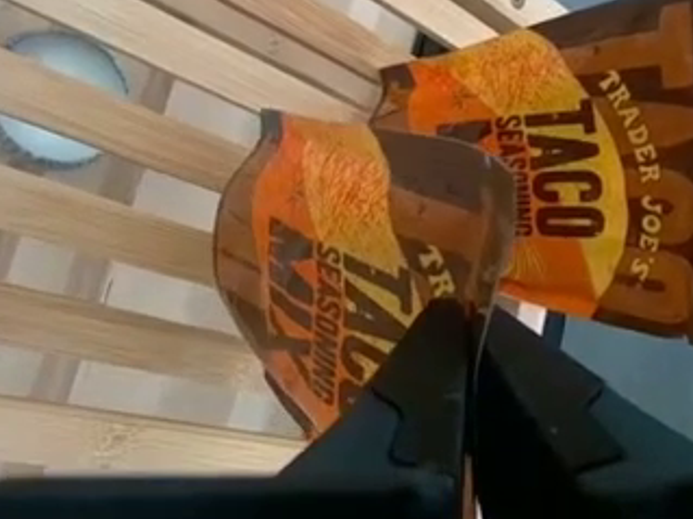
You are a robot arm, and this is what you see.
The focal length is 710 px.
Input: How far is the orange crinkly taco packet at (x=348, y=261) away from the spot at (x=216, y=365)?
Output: 9.0 centimetres
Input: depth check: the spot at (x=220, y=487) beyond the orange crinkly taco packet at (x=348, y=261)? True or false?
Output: false
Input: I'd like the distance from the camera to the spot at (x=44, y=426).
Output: 18.6 centimetres
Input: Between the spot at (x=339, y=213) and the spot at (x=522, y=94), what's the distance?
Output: 6.8 centimetres
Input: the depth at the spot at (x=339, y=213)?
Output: 13.6 centimetres
